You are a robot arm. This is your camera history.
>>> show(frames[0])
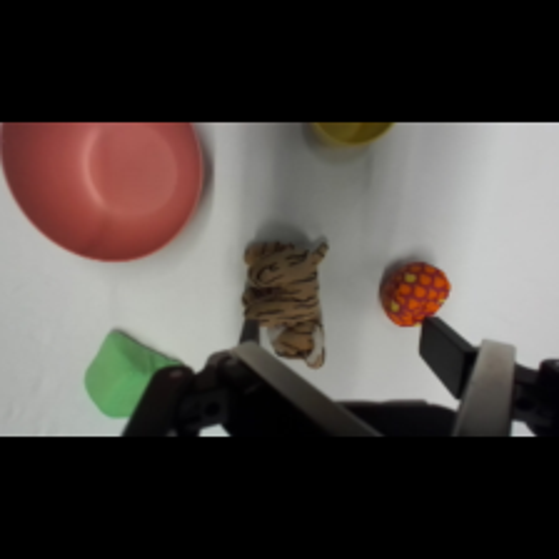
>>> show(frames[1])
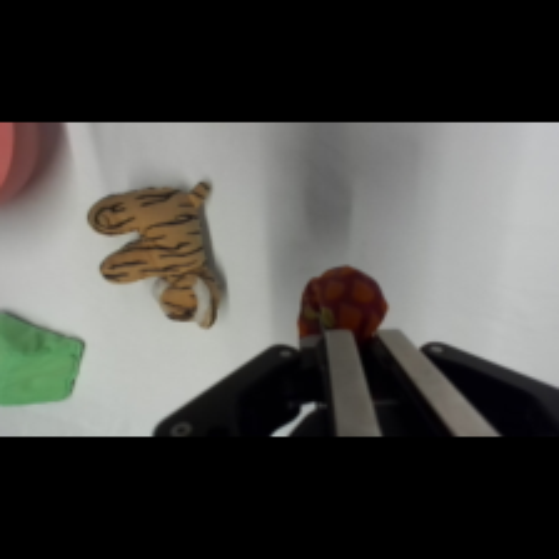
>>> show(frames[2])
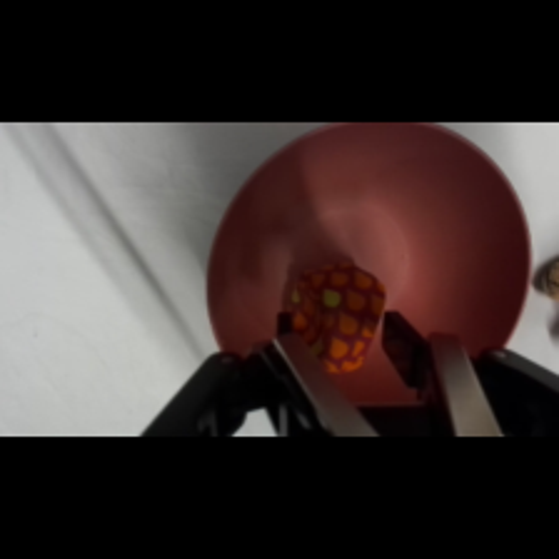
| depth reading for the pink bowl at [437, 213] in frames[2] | 0.186 m |
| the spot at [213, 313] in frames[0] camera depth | 0.354 m |
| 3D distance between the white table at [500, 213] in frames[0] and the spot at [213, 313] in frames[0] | 0.340 m |
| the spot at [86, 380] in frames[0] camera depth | 0.341 m |
